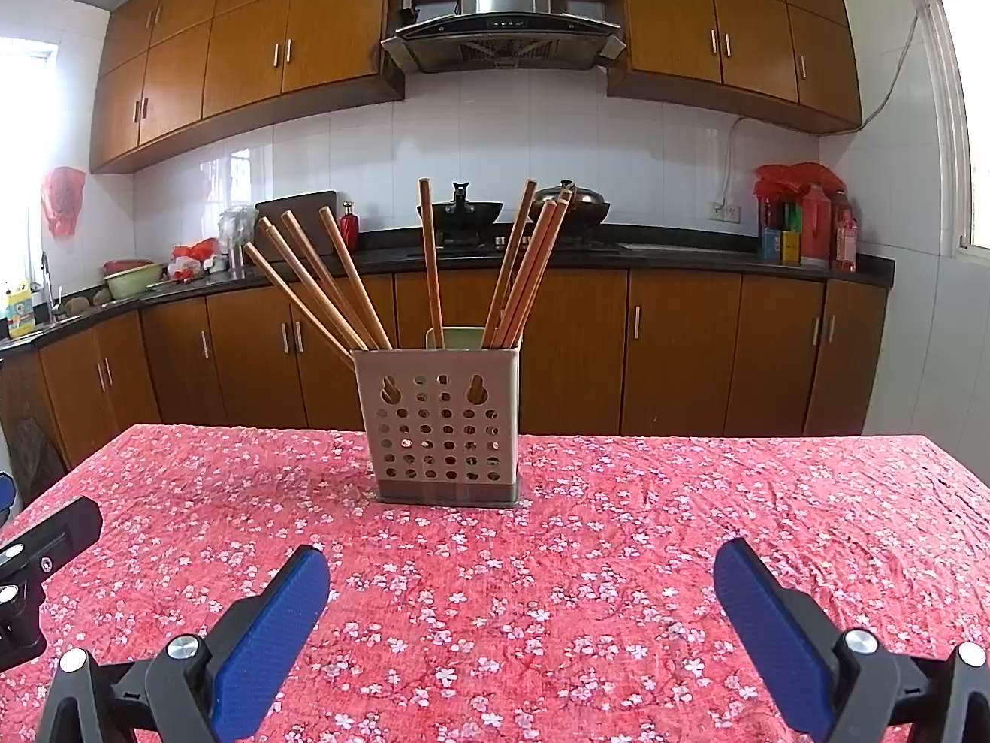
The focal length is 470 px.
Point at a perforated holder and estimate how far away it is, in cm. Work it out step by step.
Location: (442, 411)
Opposite edges: (366, 428), (517, 426)
Apparent size = √((517 - 366)² + (428 - 426)²) = 151 px
Physical size ≈ 12.6 cm
Distance = focal length × physical size / apparent size = 470 × 12.6 / 151 = 39.2 cm
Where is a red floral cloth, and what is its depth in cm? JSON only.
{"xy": [525, 702], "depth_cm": 21.7}
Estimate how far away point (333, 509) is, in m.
0.386
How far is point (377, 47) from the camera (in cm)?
123.9
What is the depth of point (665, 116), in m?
1.680
